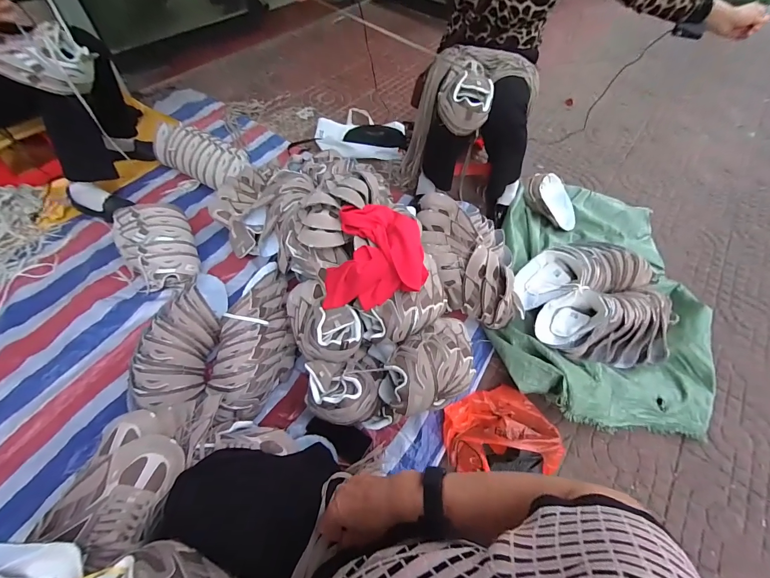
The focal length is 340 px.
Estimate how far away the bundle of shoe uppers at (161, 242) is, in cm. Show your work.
Edge pixels: (115, 245), (195, 245)
Physical size ~ 25.9 cm
Size in pixels = 195 - 115 = 80 px
Depth = focal length * physical size / size in pixels = 340 * 25.9 / 80 = 110.1 cm
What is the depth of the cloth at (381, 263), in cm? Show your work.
Edge pixels: (369, 204), (369, 310)
Physical size ~ 24.5 cm
Size in pixels = 310 - 204 = 106 px
Depth = focal length * physical size / size in pixels = 340 * 24.5 / 106 = 78.6 cm
